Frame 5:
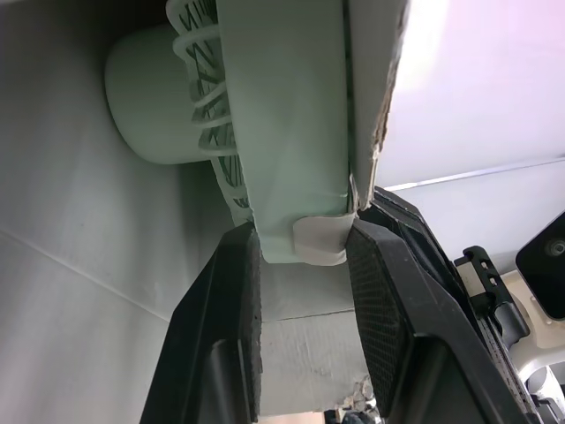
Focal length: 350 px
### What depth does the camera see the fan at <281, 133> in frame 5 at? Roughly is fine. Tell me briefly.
About 7 cm.

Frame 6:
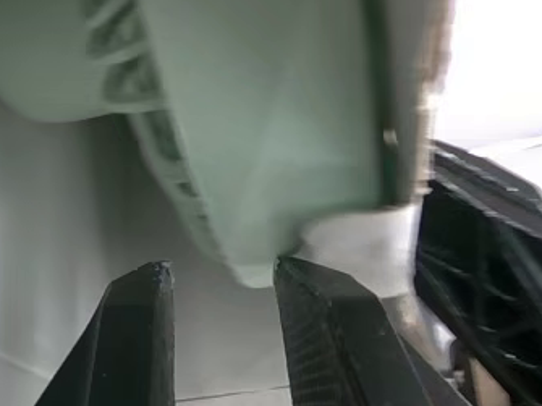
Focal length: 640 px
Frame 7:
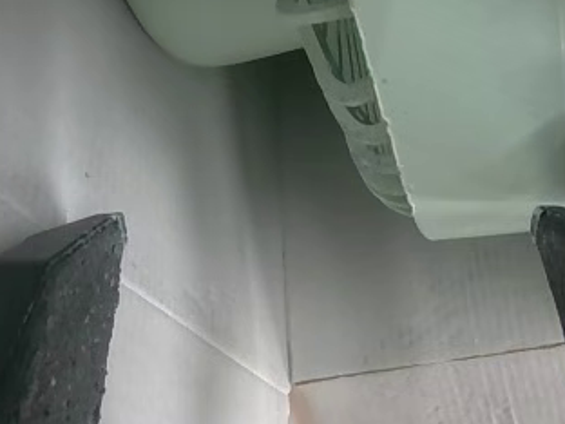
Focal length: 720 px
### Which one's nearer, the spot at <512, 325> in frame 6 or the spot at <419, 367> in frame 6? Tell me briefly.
The spot at <419, 367> in frame 6, it seems.

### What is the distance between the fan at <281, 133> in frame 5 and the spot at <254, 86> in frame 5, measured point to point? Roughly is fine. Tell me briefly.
About 1 cm apart.

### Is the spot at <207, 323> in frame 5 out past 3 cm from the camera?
yes

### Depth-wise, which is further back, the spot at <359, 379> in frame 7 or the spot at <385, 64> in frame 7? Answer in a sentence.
It would be the spot at <359, 379> in frame 7.

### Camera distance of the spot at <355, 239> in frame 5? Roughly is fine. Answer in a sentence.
The camera is 8 cm from the spot at <355, 239> in frame 5.

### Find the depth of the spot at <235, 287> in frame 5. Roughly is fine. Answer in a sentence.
I'd say 7 cm.

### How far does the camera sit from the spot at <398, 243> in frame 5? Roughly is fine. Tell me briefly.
Maybe 8 cm.

